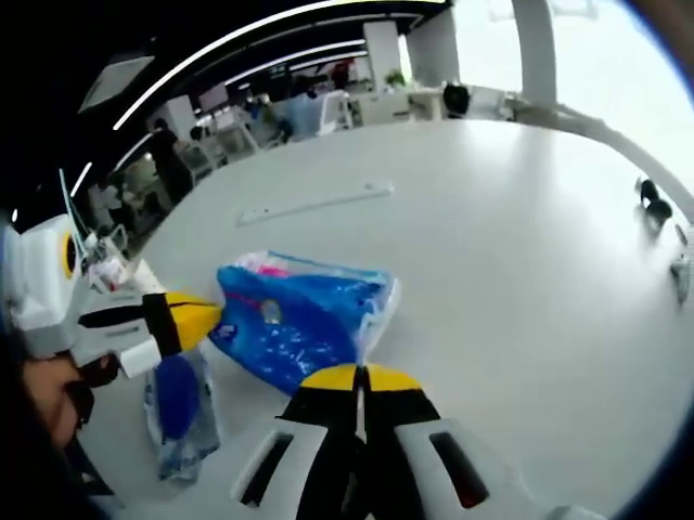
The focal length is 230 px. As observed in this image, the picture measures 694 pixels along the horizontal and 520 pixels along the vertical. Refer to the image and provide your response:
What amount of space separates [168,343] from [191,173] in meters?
3.094

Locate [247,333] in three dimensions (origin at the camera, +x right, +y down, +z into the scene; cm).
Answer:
(-8.3, 5.2, 15.2)

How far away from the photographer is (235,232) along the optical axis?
0.382m

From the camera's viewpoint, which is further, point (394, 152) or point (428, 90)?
point (428, 90)

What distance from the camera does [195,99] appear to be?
313.3 cm

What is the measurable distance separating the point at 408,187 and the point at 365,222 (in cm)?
11.7

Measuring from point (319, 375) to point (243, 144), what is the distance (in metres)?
2.511

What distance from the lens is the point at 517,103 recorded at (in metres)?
1.574

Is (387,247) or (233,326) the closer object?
(233,326)

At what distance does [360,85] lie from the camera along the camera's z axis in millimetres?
4295

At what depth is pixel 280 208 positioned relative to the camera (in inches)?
15.95

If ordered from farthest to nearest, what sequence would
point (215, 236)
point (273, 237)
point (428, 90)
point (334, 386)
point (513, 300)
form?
1. point (428, 90)
2. point (215, 236)
3. point (273, 237)
4. point (513, 300)
5. point (334, 386)

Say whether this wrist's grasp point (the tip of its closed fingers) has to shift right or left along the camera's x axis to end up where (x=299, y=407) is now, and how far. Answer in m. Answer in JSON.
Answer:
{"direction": "left", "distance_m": 0.032}

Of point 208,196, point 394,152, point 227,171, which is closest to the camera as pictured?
point 394,152

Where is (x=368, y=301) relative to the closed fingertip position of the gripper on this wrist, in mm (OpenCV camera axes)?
(-5, -31, 16)

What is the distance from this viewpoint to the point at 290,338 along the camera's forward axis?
0.484 ft

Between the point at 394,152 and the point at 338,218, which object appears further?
the point at 394,152

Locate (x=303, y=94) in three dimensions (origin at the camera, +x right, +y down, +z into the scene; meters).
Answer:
(-0.496, -1.530, 1.617)

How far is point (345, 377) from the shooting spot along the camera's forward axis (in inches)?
3.63

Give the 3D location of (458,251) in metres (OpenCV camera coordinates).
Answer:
(0.118, -0.014, 0.253)

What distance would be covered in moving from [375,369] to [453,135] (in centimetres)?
70.4

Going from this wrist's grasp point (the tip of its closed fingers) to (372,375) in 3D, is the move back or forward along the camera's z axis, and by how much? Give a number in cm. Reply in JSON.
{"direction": "back", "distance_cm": 3.2}

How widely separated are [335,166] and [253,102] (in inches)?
124.35

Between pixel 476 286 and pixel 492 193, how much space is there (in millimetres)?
211

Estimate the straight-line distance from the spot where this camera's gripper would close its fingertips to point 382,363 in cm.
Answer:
6.0

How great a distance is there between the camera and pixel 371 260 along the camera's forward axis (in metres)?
0.267

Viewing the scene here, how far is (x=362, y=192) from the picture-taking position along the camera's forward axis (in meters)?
0.386
